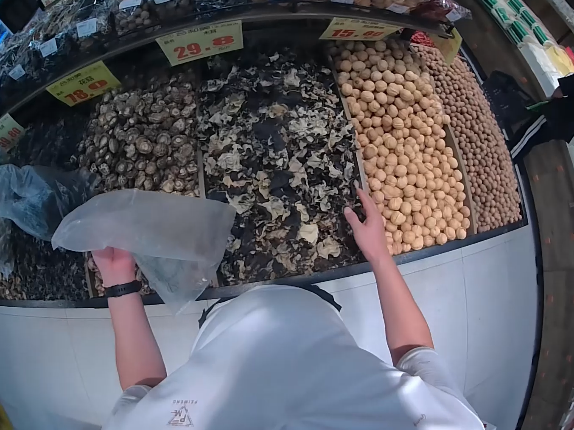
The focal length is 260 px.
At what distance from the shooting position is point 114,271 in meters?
0.374

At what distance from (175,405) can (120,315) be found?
236 mm

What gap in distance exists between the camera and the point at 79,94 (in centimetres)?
53.8

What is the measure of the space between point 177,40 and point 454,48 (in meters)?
0.826

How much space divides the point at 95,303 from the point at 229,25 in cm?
85.7

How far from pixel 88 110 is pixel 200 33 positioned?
489mm

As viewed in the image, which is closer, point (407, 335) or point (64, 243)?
point (64, 243)

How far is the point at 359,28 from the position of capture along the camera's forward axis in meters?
0.575

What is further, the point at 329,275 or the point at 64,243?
the point at 329,275

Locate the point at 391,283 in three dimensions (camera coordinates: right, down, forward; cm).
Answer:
(21.2, 13.4, 48.1)

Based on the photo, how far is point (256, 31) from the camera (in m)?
0.707

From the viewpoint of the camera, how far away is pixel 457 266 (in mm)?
1540

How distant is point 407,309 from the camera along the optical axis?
1.455ft

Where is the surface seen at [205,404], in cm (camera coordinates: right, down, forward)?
(-7.8, 18.8, 19.9)

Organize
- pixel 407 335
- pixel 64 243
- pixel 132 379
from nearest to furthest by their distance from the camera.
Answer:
pixel 64 243
pixel 132 379
pixel 407 335

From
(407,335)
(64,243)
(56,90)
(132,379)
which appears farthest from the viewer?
(56,90)

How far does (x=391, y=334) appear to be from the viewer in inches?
17.60

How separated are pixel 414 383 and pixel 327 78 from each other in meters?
0.803

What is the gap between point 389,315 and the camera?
1.527ft

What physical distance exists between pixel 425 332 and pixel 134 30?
3.021ft

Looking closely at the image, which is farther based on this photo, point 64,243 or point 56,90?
point 56,90

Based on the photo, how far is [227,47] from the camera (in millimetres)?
601

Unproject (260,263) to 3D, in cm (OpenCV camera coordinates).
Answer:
(-6.6, 11.9, 63.3)
